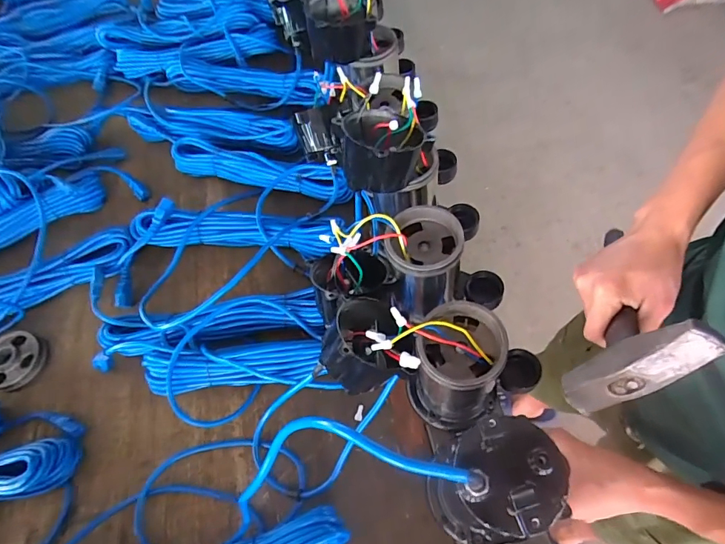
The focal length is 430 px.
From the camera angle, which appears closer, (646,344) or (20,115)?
(646,344)

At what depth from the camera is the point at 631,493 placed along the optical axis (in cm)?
41.9

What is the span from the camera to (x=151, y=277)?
0.743 meters

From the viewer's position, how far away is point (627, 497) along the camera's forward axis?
42.1cm

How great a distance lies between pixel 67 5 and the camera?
3.912 ft

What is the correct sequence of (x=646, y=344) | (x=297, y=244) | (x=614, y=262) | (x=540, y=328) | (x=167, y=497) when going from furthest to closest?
(x=540, y=328) > (x=297, y=244) > (x=167, y=497) > (x=614, y=262) > (x=646, y=344)

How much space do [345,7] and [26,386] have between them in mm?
739

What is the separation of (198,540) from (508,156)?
1.890 metres

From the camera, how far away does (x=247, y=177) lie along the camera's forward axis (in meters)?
0.794

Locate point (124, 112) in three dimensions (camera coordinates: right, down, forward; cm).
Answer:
(-46.9, -31.5, 89.2)

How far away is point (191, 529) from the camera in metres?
0.530

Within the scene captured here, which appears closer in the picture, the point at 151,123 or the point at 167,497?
the point at 167,497

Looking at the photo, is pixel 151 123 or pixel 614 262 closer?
pixel 614 262

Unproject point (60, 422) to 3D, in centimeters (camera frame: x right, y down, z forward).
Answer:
(-41.5, 20.9, 59.9)

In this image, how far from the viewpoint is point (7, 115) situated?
0.972 m

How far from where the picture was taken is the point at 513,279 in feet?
5.122

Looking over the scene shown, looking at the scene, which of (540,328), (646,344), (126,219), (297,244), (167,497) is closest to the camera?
(646,344)

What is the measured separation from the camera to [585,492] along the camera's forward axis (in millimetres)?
446

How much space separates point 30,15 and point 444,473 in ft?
4.823

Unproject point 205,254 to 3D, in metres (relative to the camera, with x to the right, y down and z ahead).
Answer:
(-0.265, -0.028, 0.745)

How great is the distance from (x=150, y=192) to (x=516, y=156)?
63.63 inches

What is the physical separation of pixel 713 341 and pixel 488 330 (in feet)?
0.622

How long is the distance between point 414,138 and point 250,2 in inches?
30.47
